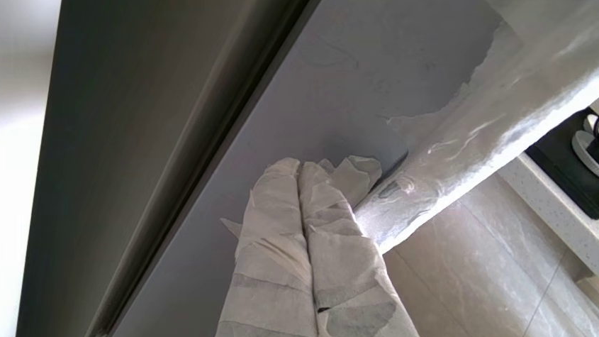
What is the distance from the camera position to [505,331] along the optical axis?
5.850 ft

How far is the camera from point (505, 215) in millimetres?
2289

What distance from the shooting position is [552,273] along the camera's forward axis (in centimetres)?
215.9

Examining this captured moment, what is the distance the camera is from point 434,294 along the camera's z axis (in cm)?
172.7

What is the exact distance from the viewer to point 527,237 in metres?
2.24

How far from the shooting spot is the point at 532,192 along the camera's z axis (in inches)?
28.65

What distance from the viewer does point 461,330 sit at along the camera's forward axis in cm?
167.4
